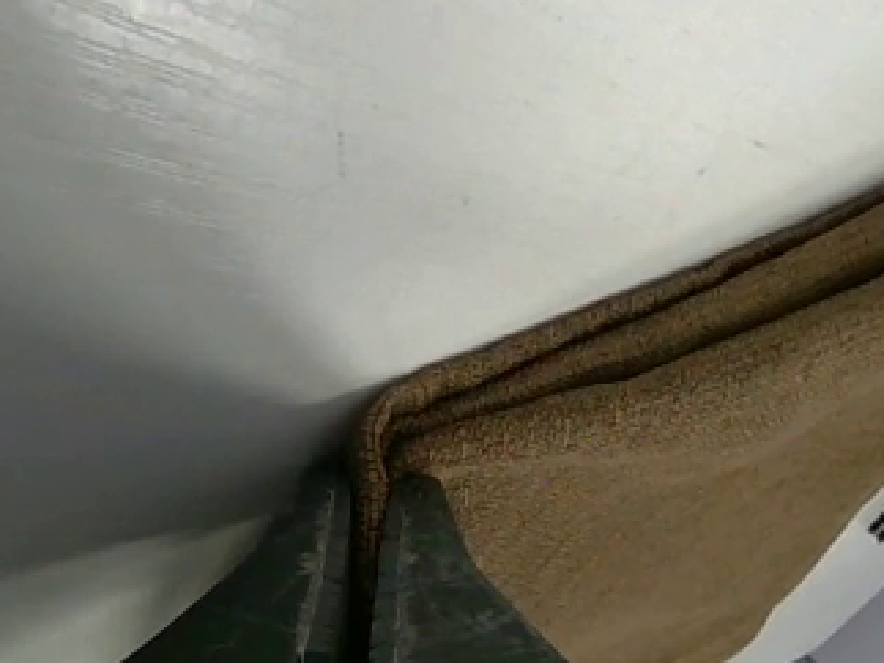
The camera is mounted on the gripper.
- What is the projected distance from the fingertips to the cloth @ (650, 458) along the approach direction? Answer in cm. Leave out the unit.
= 1.7
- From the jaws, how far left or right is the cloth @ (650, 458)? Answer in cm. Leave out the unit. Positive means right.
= +4.3
